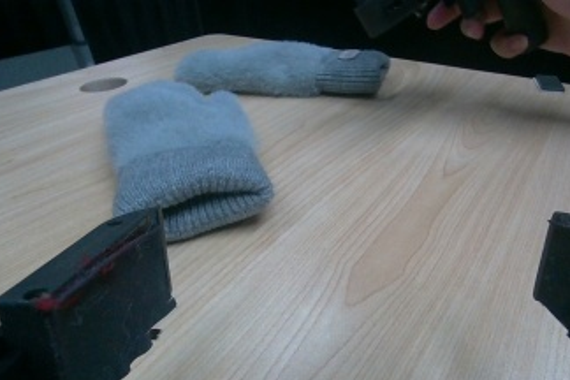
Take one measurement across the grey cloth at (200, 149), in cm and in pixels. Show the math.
Actual size ≈ 8.8 cm
Edges: (118, 177), (252, 133)
Size in the image = √((252 − 118)² + (177 − 133)²) = 141 px
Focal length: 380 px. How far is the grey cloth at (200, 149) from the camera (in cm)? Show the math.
Distance from the camera = focal length × actual size / size in the image = 380 × 8.8 / 141 = 23.7 cm
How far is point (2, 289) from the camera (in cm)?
18.2
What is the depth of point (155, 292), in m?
0.08
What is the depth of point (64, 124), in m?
0.34
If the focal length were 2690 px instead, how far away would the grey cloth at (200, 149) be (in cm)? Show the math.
Distance from the camera = focal length × actual size / size in the image = 2690 × 8.8 / 141 = 167.9 cm
